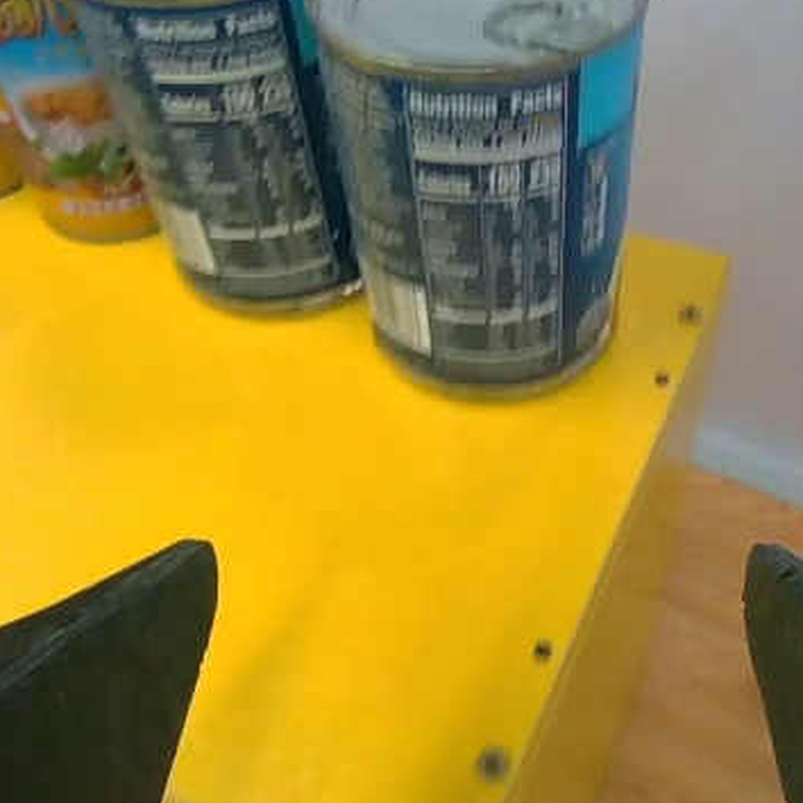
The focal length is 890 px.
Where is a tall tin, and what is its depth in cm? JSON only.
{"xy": [479, 35], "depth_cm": 20.5}
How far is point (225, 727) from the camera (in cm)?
21.7
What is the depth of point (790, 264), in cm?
56.5
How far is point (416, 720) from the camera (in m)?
0.22
